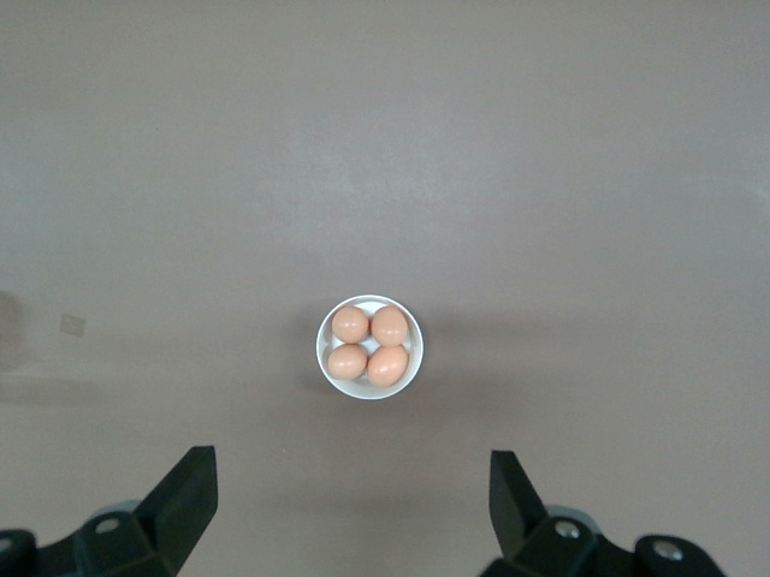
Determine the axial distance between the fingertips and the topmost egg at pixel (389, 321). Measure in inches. 13.8
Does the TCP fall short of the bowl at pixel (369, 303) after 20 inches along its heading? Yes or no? No.
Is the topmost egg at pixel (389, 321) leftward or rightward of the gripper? right
